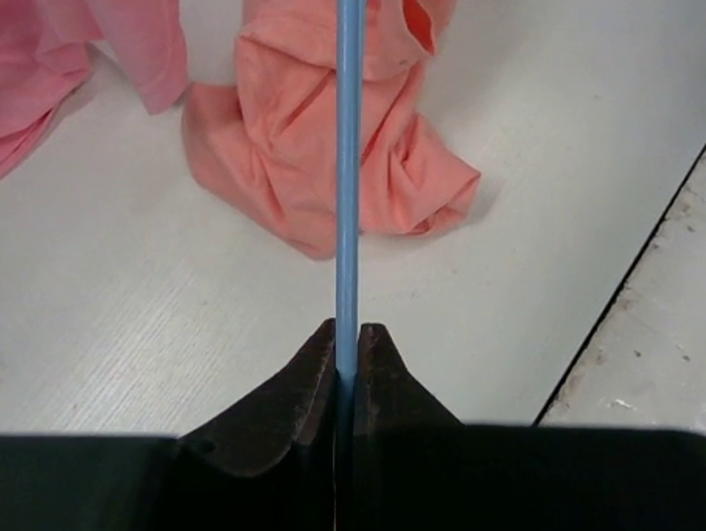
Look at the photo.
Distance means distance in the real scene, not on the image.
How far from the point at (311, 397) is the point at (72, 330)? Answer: 403 millimetres
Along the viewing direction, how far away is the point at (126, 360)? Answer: 440 millimetres
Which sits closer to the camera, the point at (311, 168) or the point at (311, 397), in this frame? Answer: the point at (311, 397)
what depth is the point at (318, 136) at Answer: 414 millimetres
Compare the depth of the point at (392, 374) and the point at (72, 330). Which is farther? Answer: the point at (72, 330)
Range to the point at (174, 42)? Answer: 386 millimetres
